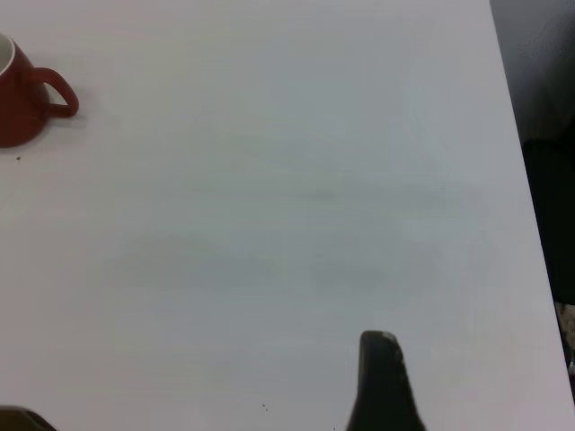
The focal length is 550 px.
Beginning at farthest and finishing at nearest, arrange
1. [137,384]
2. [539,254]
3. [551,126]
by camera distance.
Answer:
[551,126]
[539,254]
[137,384]

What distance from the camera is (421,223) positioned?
0.534 meters

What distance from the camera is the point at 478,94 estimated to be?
61.0 centimetres

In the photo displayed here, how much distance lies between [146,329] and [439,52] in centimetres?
44.9

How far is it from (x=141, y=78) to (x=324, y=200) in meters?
0.257

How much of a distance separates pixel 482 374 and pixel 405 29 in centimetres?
40.9

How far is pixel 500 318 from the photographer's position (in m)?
0.489

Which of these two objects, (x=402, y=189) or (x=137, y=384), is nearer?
(x=137, y=384)

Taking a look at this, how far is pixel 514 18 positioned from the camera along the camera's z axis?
0.932m

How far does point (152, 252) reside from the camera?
51.8 cm

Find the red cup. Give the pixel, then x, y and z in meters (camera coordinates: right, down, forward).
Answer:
[23, 99], at (-0.250, -0.117, 0.533)

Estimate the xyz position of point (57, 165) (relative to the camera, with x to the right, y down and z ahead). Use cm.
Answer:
(-23.1, -5.6, 56.5)

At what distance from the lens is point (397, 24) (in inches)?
26.06

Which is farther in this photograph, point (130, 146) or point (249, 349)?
point (130, 146)

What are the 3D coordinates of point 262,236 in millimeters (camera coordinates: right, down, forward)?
(-19, 16, 527)

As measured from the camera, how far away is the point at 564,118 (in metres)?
1.132

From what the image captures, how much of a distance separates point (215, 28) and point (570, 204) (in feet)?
2.161

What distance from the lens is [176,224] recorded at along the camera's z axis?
20.97 inches
